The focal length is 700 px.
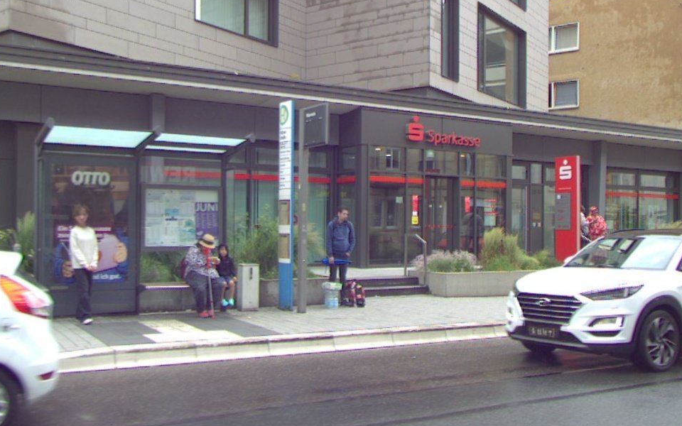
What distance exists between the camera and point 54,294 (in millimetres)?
5268

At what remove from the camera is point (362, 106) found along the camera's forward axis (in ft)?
57.8

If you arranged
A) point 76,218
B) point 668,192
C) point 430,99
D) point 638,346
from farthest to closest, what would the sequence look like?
point 668,192 → point 430,99 → point 76,218 → point 638,346

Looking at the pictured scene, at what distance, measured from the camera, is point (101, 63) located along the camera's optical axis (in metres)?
13.9

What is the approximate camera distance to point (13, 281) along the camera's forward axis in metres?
5.04

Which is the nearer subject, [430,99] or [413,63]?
[430,99]

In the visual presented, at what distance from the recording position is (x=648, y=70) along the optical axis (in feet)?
110

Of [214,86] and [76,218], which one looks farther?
[214,86]

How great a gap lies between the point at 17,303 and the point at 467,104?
52.6 feet

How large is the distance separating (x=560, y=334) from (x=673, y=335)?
1238 mm

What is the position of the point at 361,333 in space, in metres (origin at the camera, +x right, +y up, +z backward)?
(0.28, -1.63, -9.91)

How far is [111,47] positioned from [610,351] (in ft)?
41.3

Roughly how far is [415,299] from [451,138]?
22.8 ft

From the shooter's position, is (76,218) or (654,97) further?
(654,97)

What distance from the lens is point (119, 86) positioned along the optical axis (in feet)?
49.1

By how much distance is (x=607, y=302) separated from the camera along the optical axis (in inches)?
325

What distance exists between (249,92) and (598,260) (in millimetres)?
9393

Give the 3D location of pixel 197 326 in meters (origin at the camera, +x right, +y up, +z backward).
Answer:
(-1.95, -1.49, -9.35)

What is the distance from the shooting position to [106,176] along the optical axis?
1052 cm

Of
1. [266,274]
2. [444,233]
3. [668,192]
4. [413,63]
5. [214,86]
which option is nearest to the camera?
[266,274]

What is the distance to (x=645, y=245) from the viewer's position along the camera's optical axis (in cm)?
1022

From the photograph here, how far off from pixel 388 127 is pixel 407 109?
2.55 ft

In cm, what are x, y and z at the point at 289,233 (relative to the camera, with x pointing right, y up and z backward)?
(-91, -35, -1201)
